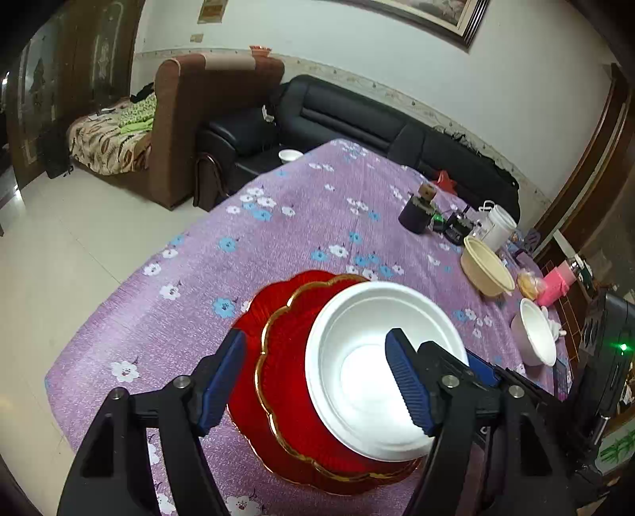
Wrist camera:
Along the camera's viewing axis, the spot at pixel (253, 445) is 4.7 inches out.
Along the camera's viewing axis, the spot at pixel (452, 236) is 18.6 inches out.
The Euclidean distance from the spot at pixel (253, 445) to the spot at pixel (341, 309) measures 4.4 inches.
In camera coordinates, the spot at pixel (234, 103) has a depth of 45.3 inches.
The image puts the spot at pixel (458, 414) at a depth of 2.2 inches.
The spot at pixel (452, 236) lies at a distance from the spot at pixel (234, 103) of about 54.3 inches.
